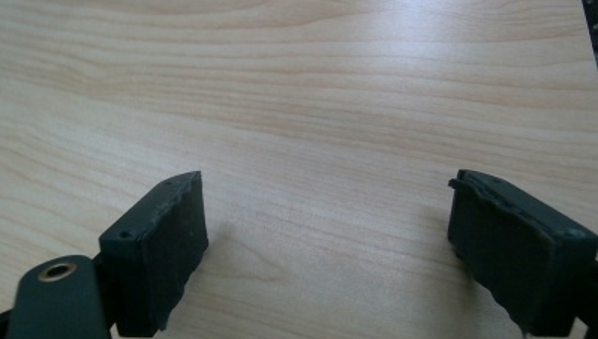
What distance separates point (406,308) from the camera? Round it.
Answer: 0.09 m from the camera.
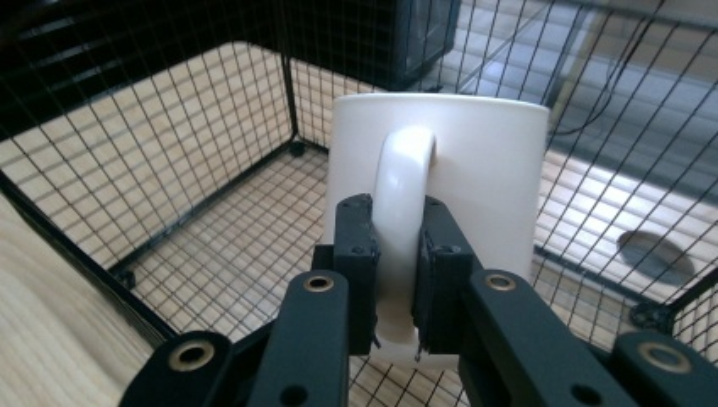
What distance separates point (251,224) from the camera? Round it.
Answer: 0.29 m from the camera.
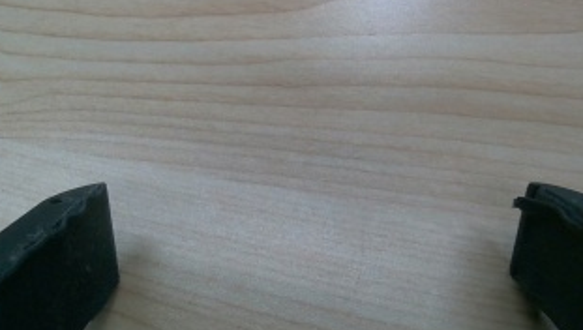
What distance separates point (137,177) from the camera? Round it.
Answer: 0.11 m from the camera.
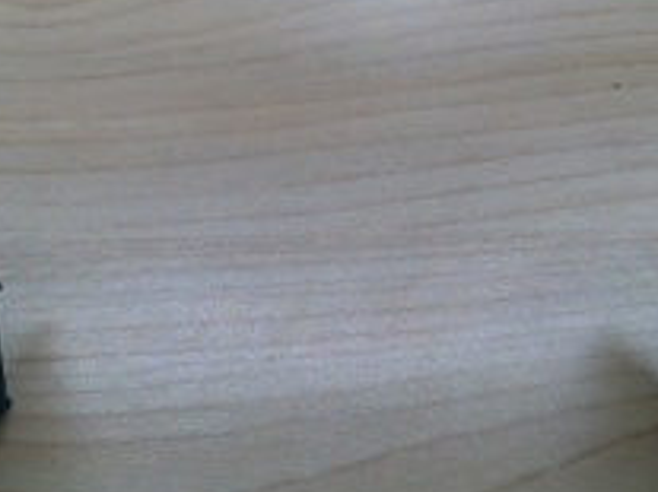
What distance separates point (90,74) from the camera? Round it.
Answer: 0.12 m from the camera.
